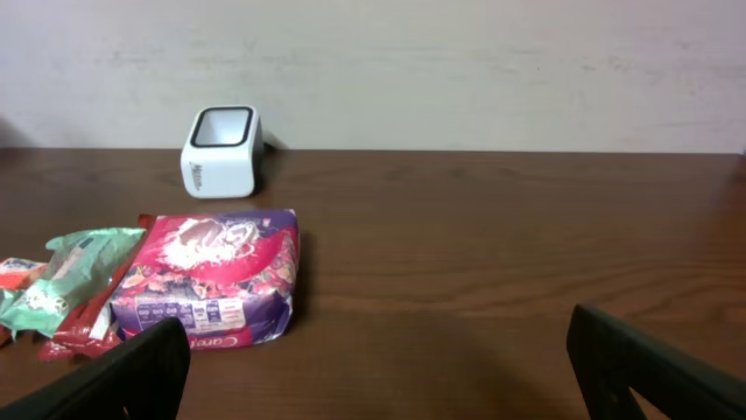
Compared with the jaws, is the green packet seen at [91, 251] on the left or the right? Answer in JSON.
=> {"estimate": "left"}
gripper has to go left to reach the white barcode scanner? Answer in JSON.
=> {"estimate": true}
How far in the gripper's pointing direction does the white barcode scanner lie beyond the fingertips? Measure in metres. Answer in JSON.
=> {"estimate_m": 0.380}
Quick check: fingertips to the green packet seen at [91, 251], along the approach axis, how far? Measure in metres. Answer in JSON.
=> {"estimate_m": 0.210}
